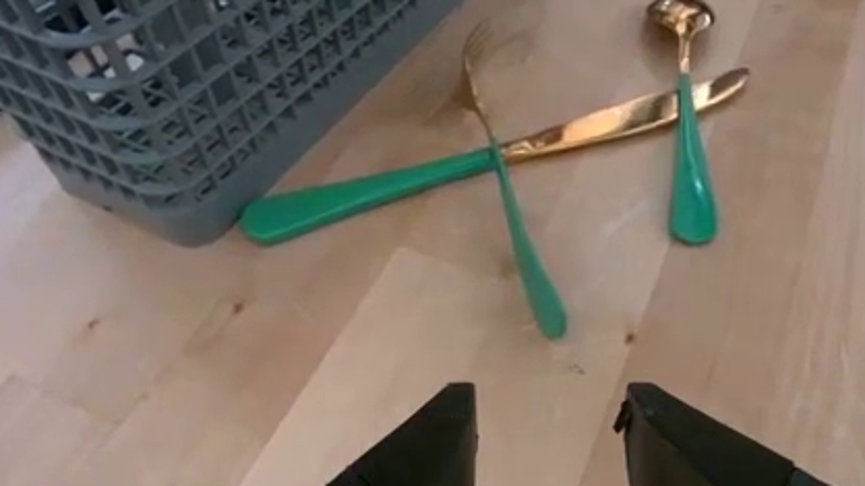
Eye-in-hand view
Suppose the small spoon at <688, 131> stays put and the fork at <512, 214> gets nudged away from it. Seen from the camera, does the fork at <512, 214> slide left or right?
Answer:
Left
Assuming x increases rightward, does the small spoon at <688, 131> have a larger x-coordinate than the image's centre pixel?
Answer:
Yes
